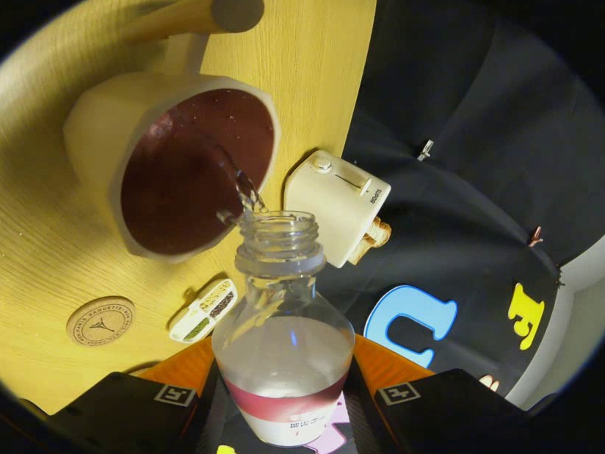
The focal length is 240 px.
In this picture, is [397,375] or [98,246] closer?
[397,375]

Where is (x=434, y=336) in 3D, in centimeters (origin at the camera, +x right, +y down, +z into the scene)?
(41.9, 38.8, 59.6)

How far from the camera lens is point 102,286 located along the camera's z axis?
6.39 inches

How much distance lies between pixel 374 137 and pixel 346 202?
809 millimetres

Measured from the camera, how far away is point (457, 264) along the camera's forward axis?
0.738m

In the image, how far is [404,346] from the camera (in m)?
0.581

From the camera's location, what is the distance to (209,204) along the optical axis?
0.373ft

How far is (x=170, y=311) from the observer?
0.303 m

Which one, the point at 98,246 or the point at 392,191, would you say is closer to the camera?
the point at 98,246

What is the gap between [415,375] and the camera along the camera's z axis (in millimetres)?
75

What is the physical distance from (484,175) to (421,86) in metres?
0.500

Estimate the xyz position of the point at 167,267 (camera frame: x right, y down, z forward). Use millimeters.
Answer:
(-161, 56, 253)

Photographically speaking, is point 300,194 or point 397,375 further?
point 300,194

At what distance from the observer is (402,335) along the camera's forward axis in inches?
23.61

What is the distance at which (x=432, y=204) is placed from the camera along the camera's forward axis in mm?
863

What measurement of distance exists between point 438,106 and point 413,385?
3.378 feet

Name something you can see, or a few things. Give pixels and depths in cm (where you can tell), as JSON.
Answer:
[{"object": "long wooden handle", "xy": [194, 15]}, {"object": "wooden table", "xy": [11, 251]}, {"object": "cream cup", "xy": [106, 134]}, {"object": "round cork coaster", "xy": [100, 320], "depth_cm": 16.5}, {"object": "clear plastic bottle", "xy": [283, 339]}, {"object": "cream toaster", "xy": [338, 203], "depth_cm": 35.9}]

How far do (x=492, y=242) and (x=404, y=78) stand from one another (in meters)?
0.852
